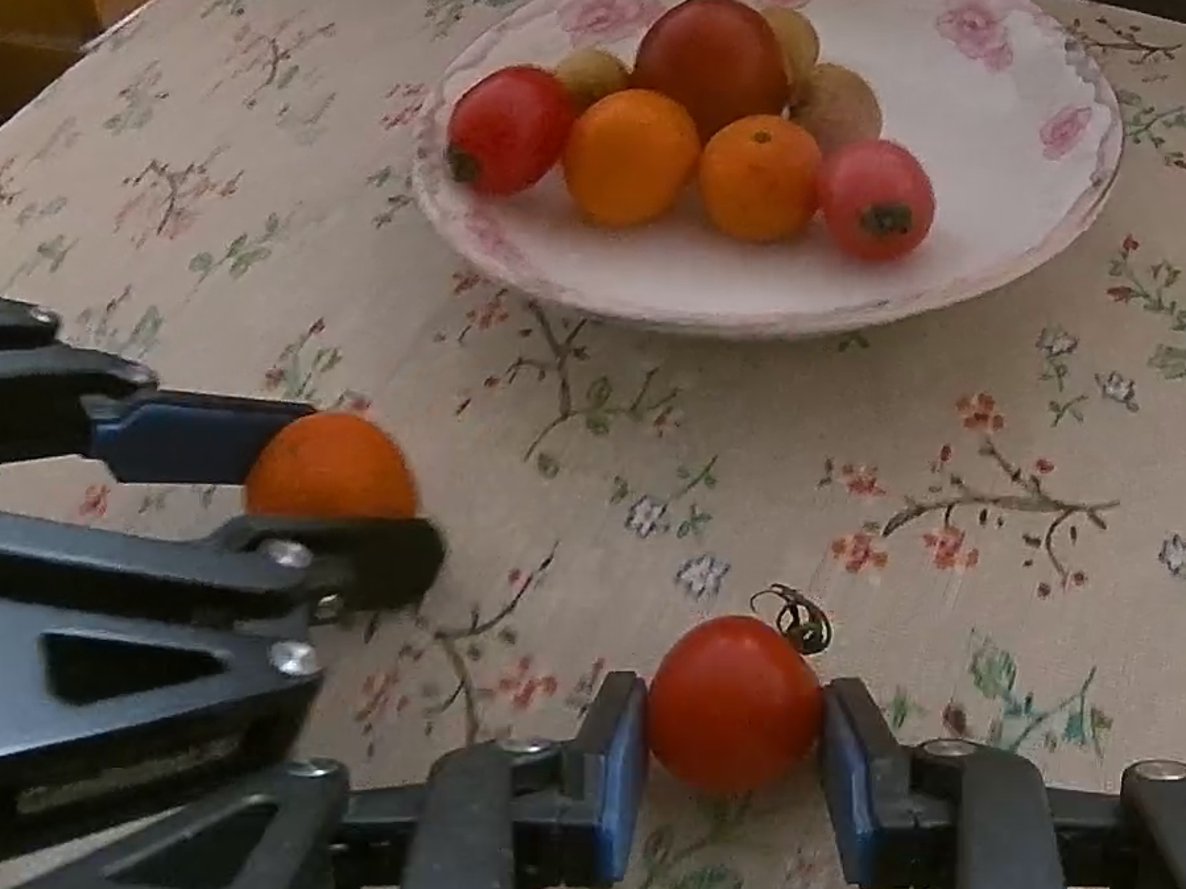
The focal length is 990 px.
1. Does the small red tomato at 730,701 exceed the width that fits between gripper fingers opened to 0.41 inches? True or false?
true
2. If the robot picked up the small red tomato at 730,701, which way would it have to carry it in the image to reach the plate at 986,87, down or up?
up
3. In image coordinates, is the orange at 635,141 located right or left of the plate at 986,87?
left
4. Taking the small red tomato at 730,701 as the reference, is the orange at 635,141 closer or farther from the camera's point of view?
farther
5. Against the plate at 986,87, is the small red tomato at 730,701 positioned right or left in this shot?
left
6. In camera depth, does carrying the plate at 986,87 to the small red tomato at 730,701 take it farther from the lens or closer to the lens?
closer
